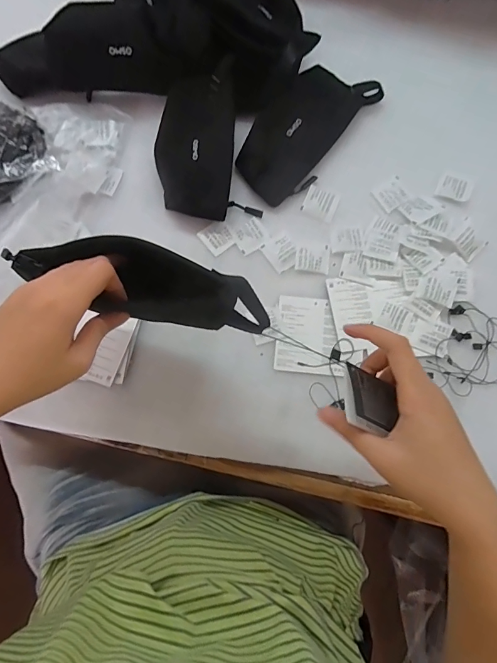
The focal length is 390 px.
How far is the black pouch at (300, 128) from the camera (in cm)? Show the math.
Opposite edges: (375, 80), (263, 200)
Physical size ≈ 20.9 cm
Size in pixels = sqrt((375 - 263)^2 + (200 - 80)^2) = 164 px
Distance from the camera = focal length * physical size / size in pixels = 390 * 20.9 / 164 = 49.7 cm
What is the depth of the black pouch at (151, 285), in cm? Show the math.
Opposite edges: (1, 256), (257, 298)
Physical size ≈ 21.7 cm
Size in pixels = sqrt((257 - 1)^2 + (298 - 256)^2) = 259 px
Distance from the camera = focal length * physical size / size in pixels = 390 * 21.7 / 259 = 32.7 cm
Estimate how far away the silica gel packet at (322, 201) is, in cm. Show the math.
Opposite edges: (304, 196), (335, 210)
Physical size ≈ 4.2 cm
Size in pixels = sqrt((335 - 304)^2 + (210 - 196)^2) = 34 px
Distance from the camera = focal length * physical size / size in pixels = 390 * 4.2 / 34 = 48.2 cm
